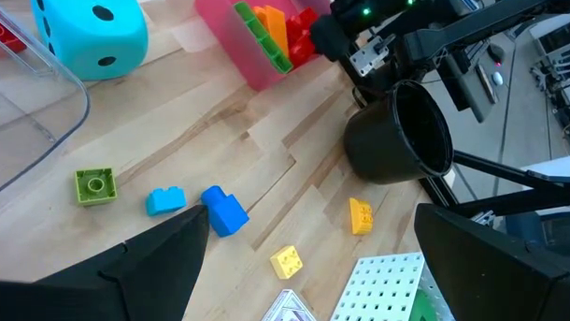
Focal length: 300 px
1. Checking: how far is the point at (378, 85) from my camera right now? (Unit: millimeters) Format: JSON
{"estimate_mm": 634}
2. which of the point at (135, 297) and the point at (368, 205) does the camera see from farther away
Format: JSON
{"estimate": "point at (368, 205)"}
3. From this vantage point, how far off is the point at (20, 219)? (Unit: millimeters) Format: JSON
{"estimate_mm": 263}
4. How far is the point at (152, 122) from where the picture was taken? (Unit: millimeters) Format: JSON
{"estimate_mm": 363}
